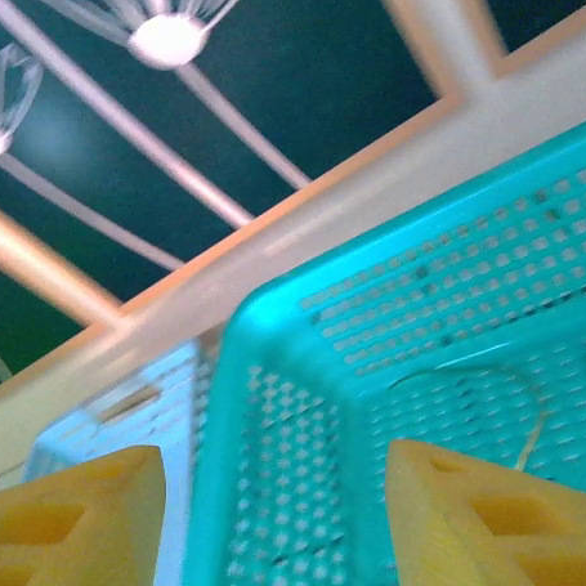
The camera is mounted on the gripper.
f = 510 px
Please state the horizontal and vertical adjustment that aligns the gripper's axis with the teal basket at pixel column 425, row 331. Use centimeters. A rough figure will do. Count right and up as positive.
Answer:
[10, -10]
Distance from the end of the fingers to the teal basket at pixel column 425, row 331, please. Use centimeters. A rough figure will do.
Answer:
26
